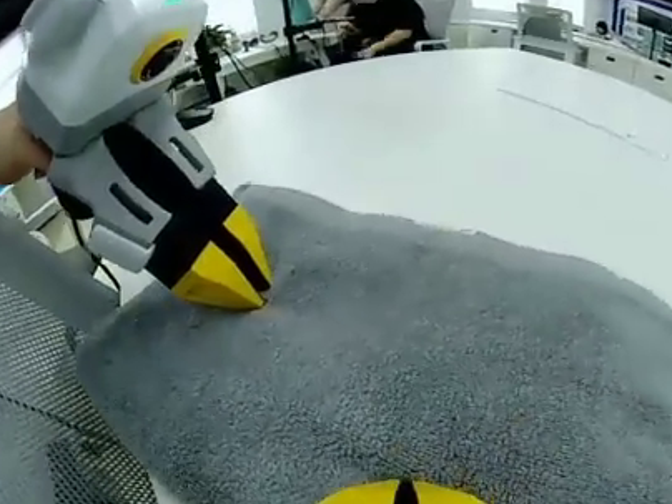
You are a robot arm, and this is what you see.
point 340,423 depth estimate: 12.2 cm
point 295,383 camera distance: 13.9 cm
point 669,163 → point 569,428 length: 42.0 cm
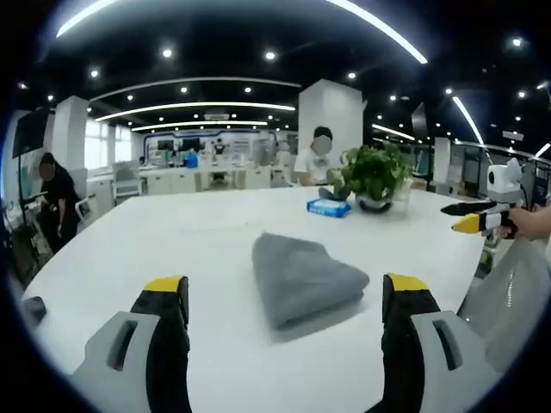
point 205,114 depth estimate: 502.7 cm
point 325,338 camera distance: 18.9 cm
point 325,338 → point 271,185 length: 309.6 cm
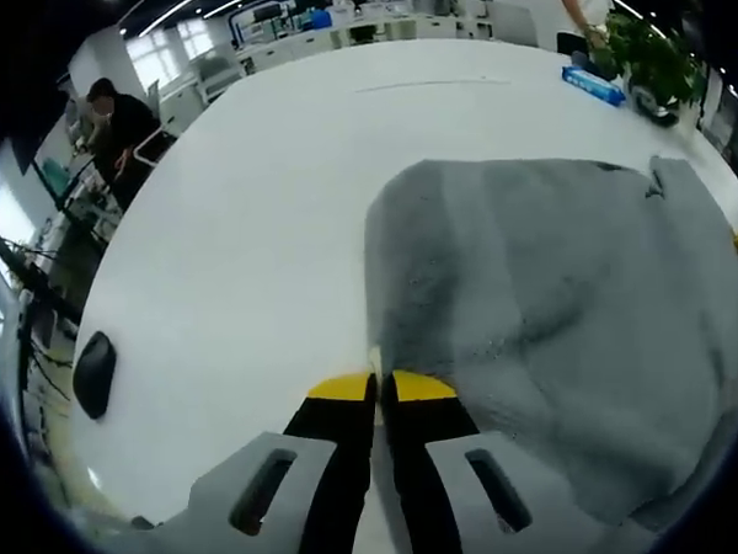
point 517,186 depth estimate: 17.0 cm
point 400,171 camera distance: 21.5 cm
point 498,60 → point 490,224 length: 63.1 cm
